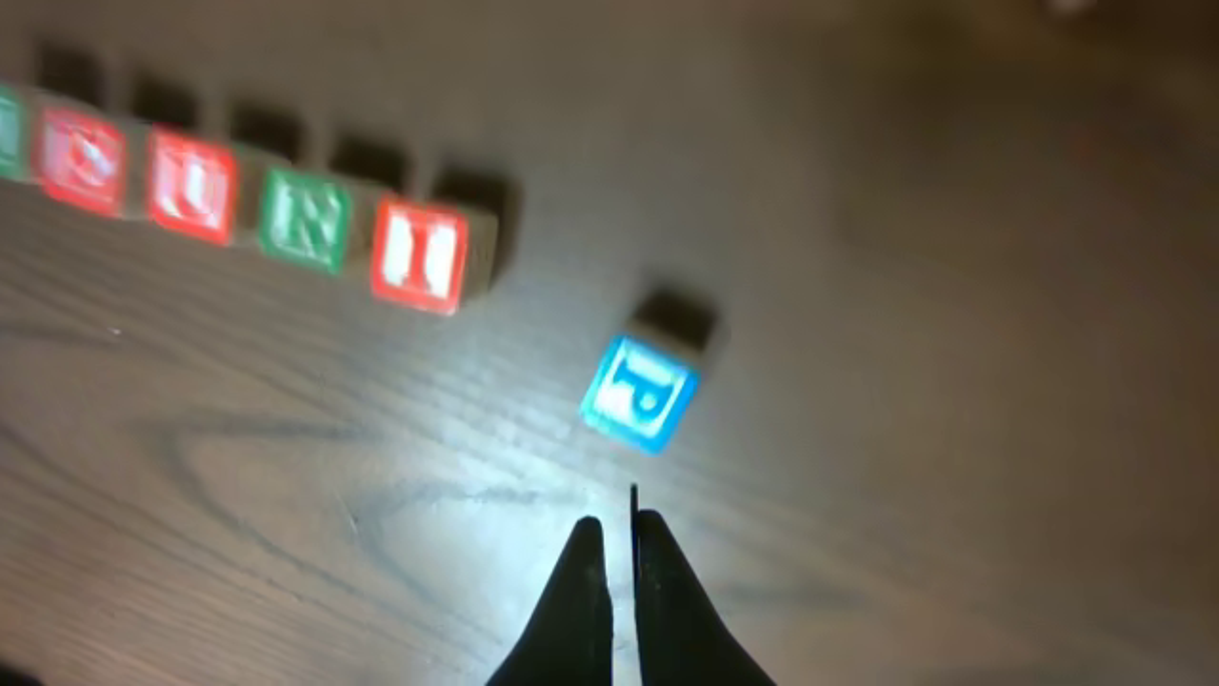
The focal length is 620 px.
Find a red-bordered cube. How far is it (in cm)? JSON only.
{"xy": [193, 180], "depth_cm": 20.3}
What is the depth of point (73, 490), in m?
0.278
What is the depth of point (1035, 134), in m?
0.187
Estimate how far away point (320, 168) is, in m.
0.226
